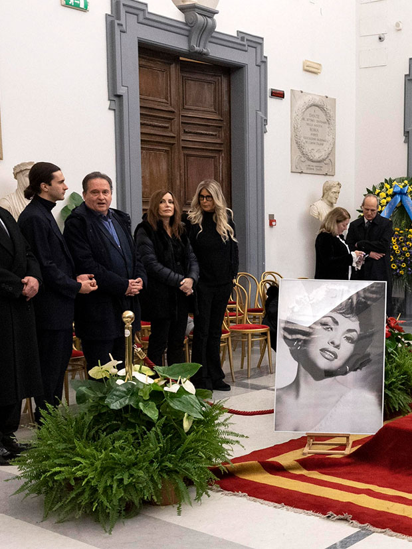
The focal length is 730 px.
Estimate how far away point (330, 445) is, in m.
4.180
